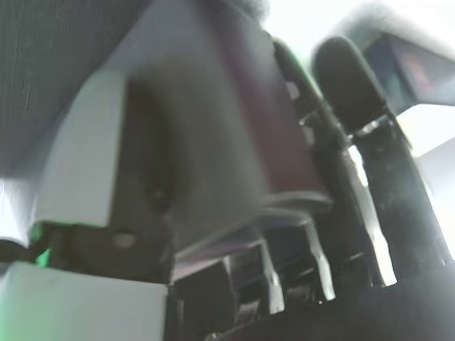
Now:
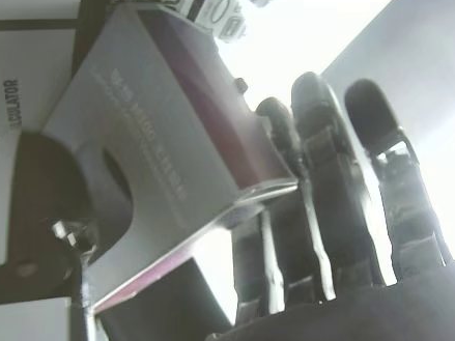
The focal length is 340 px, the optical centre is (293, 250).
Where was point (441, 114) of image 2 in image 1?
out of view
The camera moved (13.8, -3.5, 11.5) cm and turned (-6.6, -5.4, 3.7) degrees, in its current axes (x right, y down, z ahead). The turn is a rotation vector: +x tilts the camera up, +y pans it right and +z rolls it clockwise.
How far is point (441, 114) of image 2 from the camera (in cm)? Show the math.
Match in image 1: out of view, so can't triangulate
Depth by eye: about 32.9 cm
